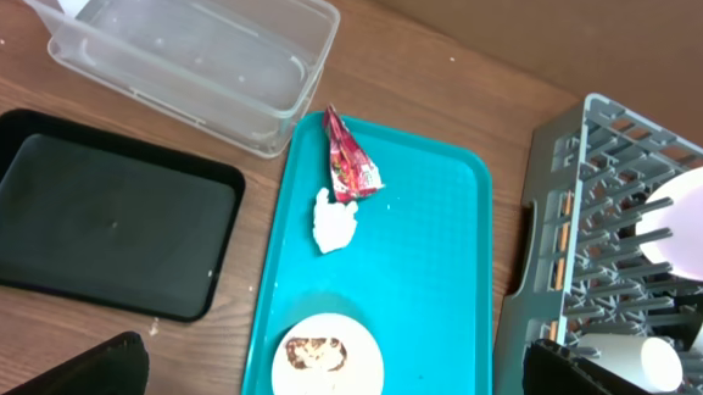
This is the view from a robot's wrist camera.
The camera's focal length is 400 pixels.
* **the black tray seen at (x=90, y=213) distance from viewpoint:** 446 millimeters
* **the black tray offset left or right of the gripper:** left by 280 millimeters
